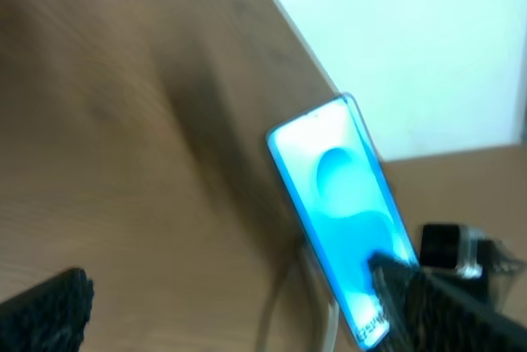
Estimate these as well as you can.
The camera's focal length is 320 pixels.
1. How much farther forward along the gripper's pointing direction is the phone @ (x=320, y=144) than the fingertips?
11.7 cm
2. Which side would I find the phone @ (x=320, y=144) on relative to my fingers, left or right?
Right
